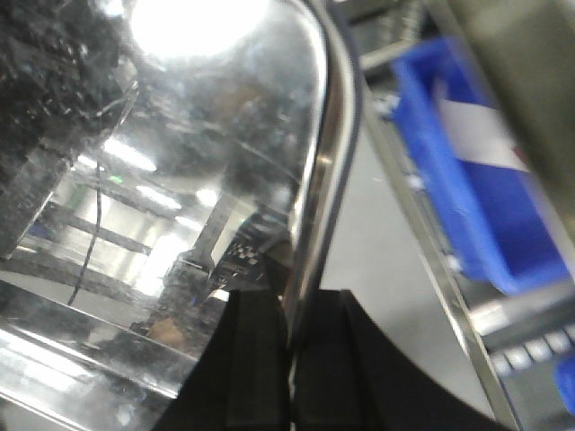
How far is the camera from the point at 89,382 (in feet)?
0.75

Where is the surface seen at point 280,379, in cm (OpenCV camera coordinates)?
(-0.1, 3.3, 8.1)

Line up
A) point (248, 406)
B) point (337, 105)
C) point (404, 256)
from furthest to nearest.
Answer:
point (404, 256) → point (337, 105) → point (248, 406)

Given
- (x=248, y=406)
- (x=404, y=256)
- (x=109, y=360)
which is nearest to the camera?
(x=248, y=406)

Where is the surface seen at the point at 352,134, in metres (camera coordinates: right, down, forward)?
(0.017, -0.017, 0.115)

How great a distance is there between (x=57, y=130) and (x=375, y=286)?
3.271 feet

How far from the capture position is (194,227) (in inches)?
7.68

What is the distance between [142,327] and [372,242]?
943 mm

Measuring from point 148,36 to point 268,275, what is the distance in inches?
3.61

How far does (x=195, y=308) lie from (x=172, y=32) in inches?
4.78

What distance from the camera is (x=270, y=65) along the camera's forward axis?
0.477 feet

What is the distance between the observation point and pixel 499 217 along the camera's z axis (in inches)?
29.48

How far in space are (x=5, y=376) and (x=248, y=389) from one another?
0.639 feet

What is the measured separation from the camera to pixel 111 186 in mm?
189

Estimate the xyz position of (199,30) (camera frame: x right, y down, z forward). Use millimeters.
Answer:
(-29, -56, 147)

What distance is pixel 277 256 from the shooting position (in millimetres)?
163

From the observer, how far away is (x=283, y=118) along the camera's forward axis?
15.3 cm

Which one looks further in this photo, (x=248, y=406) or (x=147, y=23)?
(x=147, y=23)

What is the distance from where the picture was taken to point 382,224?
1.10 metres

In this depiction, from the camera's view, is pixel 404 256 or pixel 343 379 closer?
pixel 343 379

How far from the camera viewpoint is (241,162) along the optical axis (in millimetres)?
173

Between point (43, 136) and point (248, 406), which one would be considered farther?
point (43, 136)

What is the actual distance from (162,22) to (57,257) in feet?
0.44
